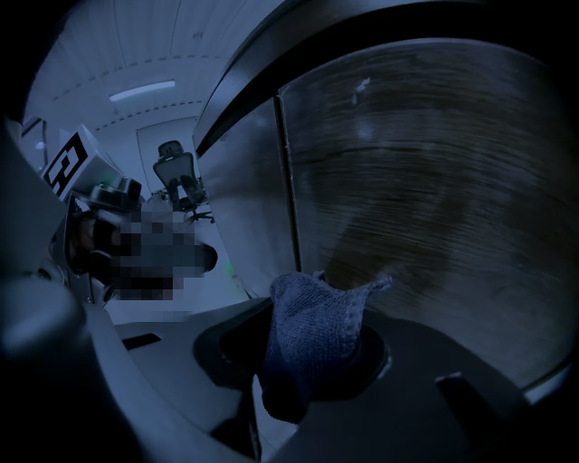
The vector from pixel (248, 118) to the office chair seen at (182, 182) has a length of 1787 mm.
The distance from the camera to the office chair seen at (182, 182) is 1334 mm.
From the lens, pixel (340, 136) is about 78 mm away.
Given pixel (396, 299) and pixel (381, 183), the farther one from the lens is pixel (396, 299).
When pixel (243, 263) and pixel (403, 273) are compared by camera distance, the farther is pixel (243, 263).
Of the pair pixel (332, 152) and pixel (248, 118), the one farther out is pixel (248, 118).
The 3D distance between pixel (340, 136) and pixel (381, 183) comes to 41 mm.
